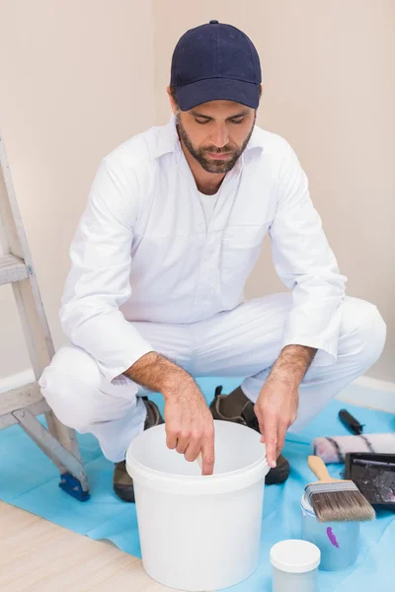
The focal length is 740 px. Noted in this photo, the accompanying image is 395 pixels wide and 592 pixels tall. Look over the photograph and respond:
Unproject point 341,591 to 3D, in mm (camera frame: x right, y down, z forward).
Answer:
(262, 540, 1344)

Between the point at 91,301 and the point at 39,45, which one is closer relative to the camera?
the point at 91,301

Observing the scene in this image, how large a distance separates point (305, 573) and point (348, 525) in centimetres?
16

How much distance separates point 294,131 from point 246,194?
637 mm

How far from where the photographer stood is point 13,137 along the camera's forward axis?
2131 mm

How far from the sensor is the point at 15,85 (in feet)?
6.92

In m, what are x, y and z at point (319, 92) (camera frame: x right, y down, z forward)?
(0.36, -0.60, 2.15)

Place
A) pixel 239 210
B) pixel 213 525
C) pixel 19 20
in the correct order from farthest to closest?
pixel 19 20 > pixel 239 210 > pixel 213 525

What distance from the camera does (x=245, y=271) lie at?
182 cm

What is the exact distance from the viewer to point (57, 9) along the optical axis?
2.19 metres

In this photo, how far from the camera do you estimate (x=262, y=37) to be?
2.25 metres

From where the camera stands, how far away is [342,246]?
221 cm

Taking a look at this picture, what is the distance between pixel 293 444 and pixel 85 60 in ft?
4.34

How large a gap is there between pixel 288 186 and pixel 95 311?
1.84ft

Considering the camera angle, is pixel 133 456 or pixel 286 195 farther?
pixel 286 195

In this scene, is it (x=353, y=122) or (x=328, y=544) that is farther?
(x=353, y=122)

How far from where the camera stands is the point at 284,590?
126 cm

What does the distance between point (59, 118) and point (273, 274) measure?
83cm

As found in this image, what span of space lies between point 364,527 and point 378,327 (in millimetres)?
482

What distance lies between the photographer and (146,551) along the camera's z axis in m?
1.39

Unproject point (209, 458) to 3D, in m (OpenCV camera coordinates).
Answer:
(0.02, 0.28, 1.29)

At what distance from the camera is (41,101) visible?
2182mm

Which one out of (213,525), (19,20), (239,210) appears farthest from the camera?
(19,20)
